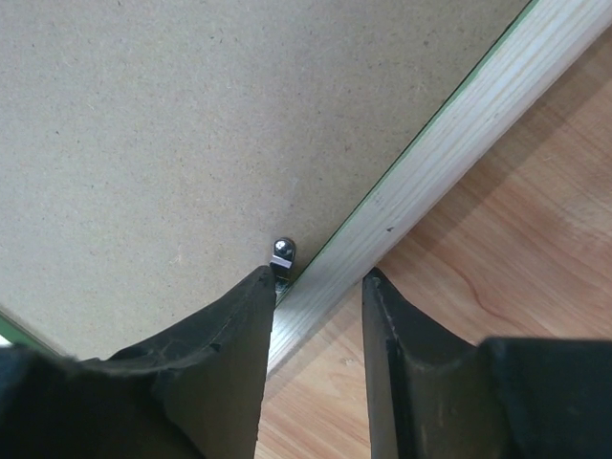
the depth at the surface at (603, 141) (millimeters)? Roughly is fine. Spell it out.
one hundred seven millimetres
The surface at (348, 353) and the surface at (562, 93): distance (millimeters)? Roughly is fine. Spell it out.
one hundred twenty-one millimetres
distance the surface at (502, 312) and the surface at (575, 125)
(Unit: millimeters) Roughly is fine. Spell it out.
sixty-six millimetres
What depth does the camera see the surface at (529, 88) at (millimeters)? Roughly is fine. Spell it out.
ninety-seven millimetres
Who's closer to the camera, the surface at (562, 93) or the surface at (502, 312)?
the surface at (562, 93)
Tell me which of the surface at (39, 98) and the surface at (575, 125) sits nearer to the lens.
the surface at (575, 125)
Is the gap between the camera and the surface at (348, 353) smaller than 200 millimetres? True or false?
true
